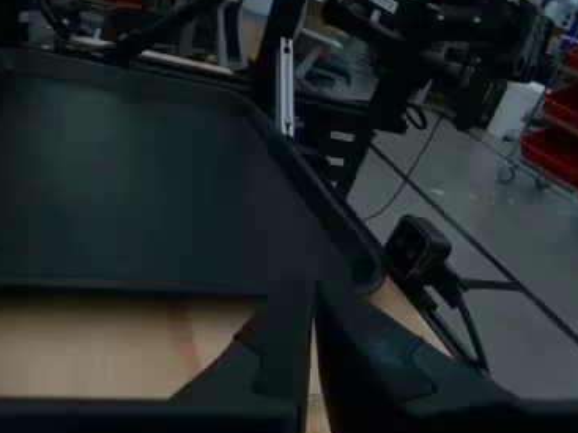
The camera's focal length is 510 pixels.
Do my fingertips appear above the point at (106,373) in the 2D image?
Yes.
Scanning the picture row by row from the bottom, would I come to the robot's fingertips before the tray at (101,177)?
Yes.
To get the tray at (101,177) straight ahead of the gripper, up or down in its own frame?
Shift down.
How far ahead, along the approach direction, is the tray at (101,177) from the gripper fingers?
33.5 centimeters forward.
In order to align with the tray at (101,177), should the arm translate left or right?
It's left for the tray at (101,177).
